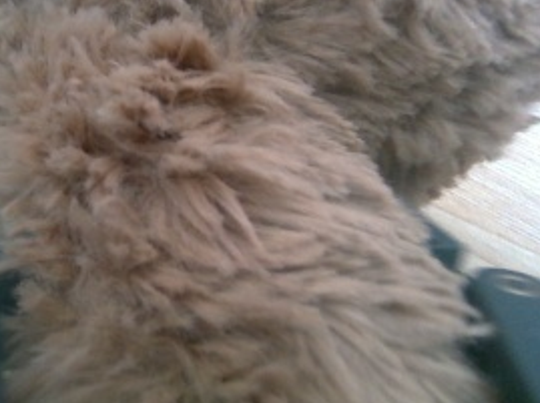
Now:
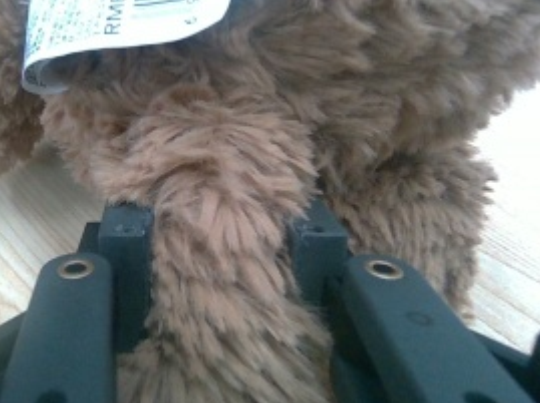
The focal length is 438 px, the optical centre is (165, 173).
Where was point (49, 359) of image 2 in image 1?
on the gripper
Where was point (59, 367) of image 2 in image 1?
on the gripper
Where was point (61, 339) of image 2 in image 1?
on the gripper
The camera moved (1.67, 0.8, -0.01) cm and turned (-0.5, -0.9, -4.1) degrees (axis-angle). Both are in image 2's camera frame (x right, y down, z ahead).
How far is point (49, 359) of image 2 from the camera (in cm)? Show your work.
Same point in image 1: it moves with the camera, so can't triangulate
Depth ≈ 5.3 cm
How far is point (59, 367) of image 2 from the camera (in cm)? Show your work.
Same point in image 1: it moves with the camera, so can't triangulate
Depth ≈ 5.2 cm
